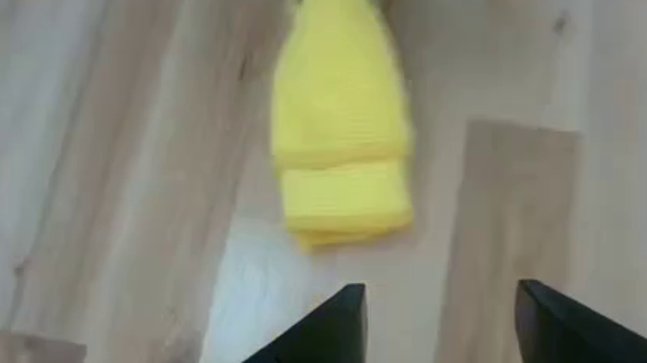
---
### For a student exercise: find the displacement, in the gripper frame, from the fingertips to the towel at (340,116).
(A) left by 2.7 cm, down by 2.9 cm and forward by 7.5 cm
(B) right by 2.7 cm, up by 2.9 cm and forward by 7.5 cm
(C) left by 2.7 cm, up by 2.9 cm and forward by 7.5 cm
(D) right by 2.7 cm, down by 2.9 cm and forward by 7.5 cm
(C) left by 2.7 cm, up by 2.9 cm and forward by 7.5 cm

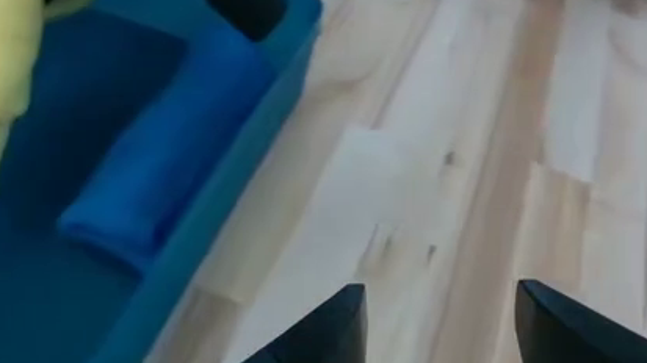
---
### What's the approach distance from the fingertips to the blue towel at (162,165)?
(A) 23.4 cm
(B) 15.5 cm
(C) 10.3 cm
(B) 15.5 cm

